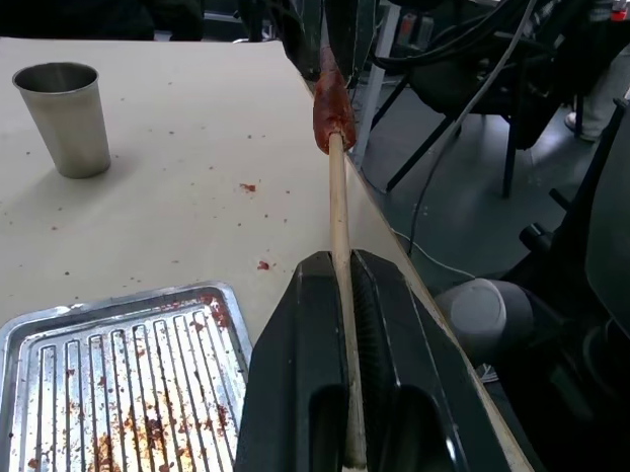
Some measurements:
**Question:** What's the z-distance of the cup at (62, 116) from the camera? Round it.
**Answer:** It's about 31 centimeters away.

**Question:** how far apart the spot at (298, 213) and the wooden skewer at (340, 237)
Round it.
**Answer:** About 24 centimeters apart.

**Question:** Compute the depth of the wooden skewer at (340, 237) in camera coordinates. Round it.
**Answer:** Close to 10 centimeters.

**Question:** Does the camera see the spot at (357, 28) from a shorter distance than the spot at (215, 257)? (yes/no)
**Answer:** yes

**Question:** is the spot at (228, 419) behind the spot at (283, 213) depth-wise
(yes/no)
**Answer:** no

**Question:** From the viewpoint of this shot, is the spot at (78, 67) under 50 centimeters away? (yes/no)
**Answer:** yes

